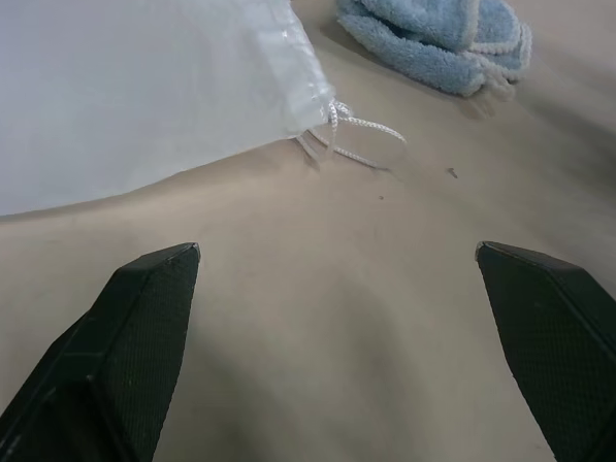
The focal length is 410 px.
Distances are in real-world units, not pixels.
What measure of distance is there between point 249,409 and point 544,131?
249mm

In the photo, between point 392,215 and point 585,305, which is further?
point 392,215

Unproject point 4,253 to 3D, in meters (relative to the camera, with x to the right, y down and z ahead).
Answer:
(-0.102, 0.007, 0.134)

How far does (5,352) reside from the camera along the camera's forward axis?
0.113 metres

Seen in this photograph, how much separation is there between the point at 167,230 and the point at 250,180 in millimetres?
44

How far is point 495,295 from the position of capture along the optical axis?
94 mm

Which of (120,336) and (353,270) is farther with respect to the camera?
(353,270)

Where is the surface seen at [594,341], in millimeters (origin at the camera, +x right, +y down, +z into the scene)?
(43, 17, 60)

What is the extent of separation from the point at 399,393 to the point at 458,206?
102 millimetres

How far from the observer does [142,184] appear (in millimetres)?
164

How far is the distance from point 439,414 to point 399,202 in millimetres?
96

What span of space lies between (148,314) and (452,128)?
8.64 inches

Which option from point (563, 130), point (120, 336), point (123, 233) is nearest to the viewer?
point (120, 336)

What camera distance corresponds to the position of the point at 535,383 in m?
0.077

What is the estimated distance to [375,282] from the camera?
0.510ft

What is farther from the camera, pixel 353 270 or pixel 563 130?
pixel 563 130

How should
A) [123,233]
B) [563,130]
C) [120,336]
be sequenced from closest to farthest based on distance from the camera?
[120,336], [123,233], [563,130]

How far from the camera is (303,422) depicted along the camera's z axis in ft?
0.384

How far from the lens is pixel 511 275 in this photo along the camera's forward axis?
0.087 m

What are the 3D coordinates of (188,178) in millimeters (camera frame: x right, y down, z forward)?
(-50, -22, 171)

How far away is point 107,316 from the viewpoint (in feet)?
0.212

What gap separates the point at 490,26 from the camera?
29.3 centimetres

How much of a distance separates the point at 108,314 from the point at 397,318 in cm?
10.5
